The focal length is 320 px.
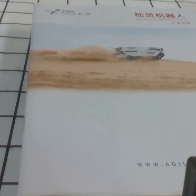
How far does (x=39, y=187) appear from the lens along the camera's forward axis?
0.646ft

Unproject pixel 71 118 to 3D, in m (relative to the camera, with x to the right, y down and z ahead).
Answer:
(-0.021, 0.016, 0.248)

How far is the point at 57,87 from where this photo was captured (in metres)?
0.277

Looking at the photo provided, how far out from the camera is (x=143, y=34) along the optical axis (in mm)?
375

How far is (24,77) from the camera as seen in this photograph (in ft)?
1.228

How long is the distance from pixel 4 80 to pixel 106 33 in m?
0.128

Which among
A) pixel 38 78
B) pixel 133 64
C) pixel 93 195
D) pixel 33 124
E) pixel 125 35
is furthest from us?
pixel 125 35

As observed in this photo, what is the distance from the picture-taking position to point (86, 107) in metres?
0.260

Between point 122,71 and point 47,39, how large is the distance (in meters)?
0.094

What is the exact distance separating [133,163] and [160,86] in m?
0.097

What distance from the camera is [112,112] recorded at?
0.848 feet

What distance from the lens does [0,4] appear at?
530mm

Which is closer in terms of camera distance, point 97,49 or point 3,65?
point 97,49

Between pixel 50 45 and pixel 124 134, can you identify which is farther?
pixel 50 45

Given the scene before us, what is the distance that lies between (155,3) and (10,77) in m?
0.326

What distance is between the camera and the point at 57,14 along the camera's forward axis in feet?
1.289

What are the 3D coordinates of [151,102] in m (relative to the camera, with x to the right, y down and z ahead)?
(0.045, 0.004, 0.273)

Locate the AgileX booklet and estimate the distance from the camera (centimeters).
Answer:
(123, 114), 25.8 centimeters
